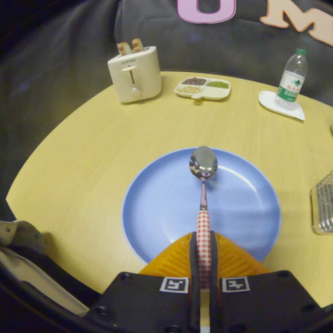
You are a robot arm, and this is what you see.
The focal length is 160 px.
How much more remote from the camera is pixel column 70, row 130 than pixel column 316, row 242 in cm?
28.6cm

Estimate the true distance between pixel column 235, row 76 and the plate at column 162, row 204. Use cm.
64.1cm

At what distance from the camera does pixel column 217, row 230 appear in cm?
19.4cm

